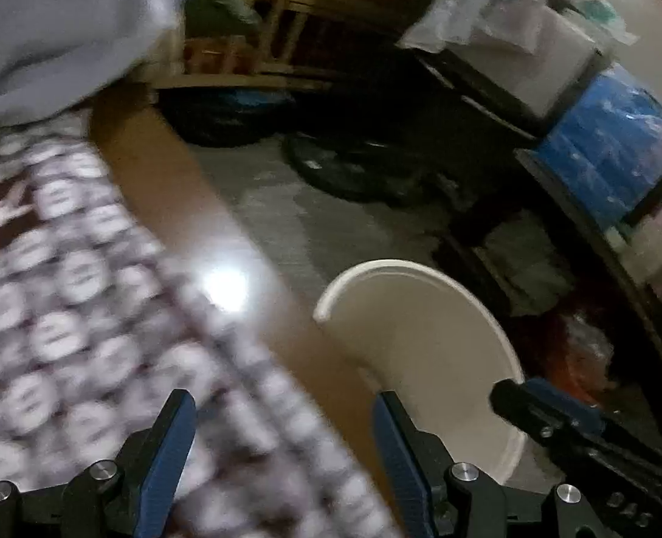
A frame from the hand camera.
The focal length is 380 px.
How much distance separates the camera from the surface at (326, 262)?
Around 910 mm.
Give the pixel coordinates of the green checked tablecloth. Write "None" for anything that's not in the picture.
None
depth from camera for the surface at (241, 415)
Around 133 mm.
